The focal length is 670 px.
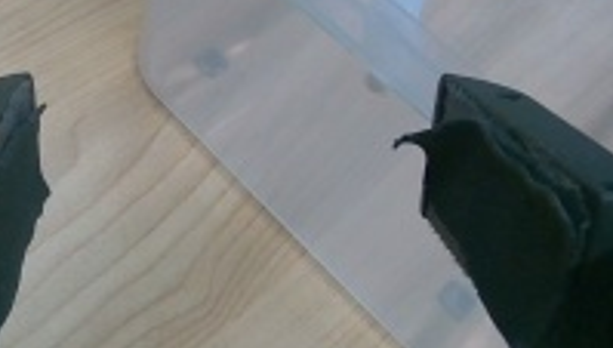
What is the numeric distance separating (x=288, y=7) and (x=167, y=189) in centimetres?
8.2

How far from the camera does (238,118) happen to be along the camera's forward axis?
0.687 feet

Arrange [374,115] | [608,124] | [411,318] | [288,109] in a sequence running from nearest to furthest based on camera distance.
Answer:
[374,115] < [288,109] < [411,318] < [608,124]

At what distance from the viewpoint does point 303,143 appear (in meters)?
0.196

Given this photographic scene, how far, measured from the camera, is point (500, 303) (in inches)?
3.75

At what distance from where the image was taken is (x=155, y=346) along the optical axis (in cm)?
19.7

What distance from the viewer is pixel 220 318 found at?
207mm

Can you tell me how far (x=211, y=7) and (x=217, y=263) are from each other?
8.1 centimetres

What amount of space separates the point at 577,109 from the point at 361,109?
0.158m

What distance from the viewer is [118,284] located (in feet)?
0.661

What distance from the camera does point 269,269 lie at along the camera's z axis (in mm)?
220

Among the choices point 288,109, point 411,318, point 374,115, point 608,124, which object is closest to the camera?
point 374,115

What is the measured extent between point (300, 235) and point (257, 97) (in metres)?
0.052

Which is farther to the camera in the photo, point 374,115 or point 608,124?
point 608,124

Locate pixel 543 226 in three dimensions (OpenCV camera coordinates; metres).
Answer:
(0.027, 0.006, 0.085)

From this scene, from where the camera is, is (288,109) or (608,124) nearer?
(288,109)

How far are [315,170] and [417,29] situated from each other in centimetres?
6.7

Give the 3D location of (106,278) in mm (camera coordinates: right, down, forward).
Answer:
(-62, 32, 201)

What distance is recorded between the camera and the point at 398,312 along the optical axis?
0.702 feet

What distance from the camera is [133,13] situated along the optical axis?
0.250 m

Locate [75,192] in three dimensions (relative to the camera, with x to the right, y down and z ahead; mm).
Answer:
(-75, 6, 210)

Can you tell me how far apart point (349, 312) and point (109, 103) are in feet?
0.354

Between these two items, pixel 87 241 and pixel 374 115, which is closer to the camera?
pixel 374 115
